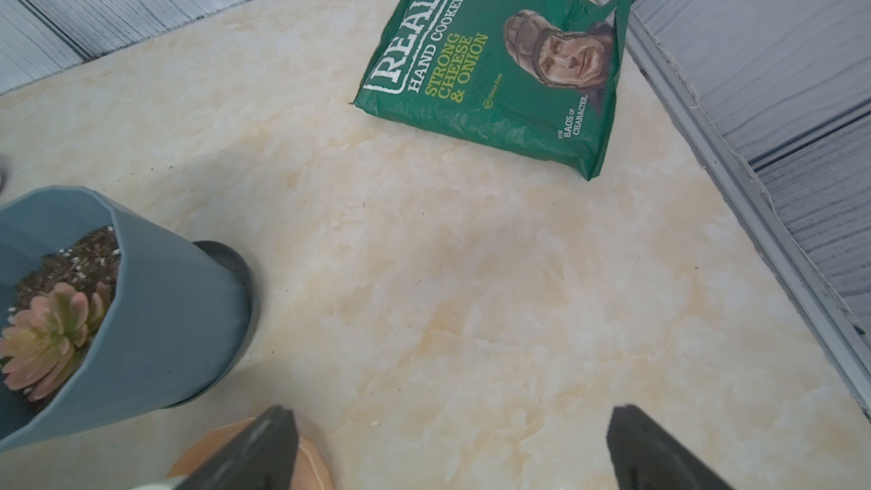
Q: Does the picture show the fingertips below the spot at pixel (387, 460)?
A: No.
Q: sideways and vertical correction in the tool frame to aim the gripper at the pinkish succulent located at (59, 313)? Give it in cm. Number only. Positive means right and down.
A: (-23.4, 4.9)
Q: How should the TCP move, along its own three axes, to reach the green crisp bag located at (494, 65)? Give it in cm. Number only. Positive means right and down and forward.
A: (3.7, -6.3, 27.5)
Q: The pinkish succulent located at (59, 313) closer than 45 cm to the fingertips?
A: Yes.
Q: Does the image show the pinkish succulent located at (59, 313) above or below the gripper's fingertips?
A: Above.
